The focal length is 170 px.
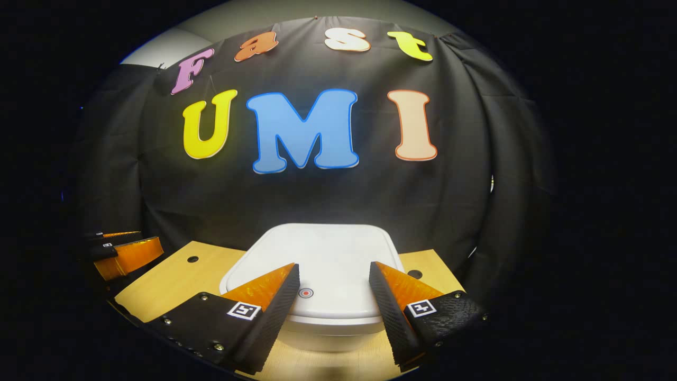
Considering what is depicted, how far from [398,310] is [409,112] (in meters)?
0.580

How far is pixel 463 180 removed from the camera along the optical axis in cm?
51.3

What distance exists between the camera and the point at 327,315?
10.8cm

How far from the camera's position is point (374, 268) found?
0.465ft

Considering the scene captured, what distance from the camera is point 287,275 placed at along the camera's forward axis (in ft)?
0.405

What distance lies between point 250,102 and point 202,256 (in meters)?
0.680

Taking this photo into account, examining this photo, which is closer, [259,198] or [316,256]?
[316,256]

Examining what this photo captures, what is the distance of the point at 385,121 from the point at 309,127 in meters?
0.236

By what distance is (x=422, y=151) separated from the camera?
0.493m

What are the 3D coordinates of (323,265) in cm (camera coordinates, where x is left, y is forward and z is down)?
(1.2, 17.9, 9.3)

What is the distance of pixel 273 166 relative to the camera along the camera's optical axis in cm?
50.3

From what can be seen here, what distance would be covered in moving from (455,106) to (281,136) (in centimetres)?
64.5

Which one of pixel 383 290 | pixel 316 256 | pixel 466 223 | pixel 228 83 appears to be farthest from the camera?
pixel 466 223

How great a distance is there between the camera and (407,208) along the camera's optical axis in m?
0.550

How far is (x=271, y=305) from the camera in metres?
0.077

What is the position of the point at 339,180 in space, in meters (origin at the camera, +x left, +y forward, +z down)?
(-0.016, 0.519, -0.051)

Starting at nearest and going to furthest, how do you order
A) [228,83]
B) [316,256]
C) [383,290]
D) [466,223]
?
[383,290], [316,256], [228,83], [466,223]

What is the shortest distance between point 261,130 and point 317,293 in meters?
0.521

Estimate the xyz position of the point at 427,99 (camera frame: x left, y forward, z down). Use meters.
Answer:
(-0.323, 0.438, -0.376)

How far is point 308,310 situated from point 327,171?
44.3 centimetres

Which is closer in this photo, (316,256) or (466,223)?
(316,256)

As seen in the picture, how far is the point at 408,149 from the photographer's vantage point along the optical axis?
1.616ft

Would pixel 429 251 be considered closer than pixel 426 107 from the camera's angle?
No
